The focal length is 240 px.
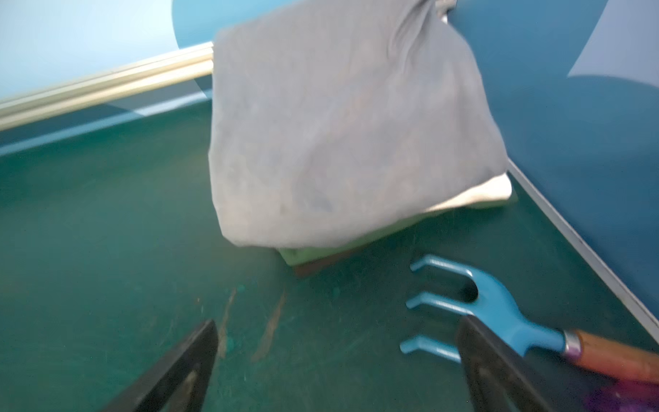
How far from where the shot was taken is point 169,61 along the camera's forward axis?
35.3 cm

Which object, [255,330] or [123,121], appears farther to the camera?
[123,121]

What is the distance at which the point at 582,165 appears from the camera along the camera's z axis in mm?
249

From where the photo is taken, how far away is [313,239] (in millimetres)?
199

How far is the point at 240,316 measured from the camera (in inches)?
9.22

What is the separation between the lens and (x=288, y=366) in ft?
0.684

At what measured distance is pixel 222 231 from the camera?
7.72 inches

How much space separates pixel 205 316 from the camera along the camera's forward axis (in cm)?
23.8

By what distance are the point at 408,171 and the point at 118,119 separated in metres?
0.518

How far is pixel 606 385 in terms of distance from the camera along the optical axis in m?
0.177

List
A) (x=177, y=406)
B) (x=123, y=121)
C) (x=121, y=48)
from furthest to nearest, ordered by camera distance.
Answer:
(x=123, y=121) > (x=121, y=48) > (x=177, y=406)

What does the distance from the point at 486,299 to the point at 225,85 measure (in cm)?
28.5

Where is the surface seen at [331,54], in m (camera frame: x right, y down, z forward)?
(0.002, -0.127, 0.213)

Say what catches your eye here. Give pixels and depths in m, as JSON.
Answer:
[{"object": "blue three-pronged hand rake", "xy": [493, 304], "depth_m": 0.196}]

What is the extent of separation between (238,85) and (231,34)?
0.054 metres

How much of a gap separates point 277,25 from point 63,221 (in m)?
0.369

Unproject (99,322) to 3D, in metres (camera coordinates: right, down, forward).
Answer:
(-0.231, 0.110, 0.246)

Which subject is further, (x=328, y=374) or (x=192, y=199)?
(x=192, y=199)
